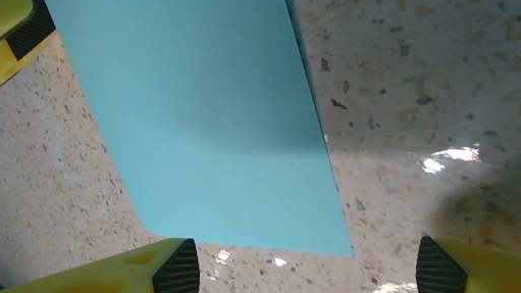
Up or down, and how much, to bring the fingers in line with the paper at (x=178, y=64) in the wrist camera picture, in inches?
up 1.2 in
From the tips of the fingers, how far forward along the approach axis is the paper, in inches?
approximately 1.8 in
What lateral correction lines the TCP up with the paper, in inches?
left 1.5 in
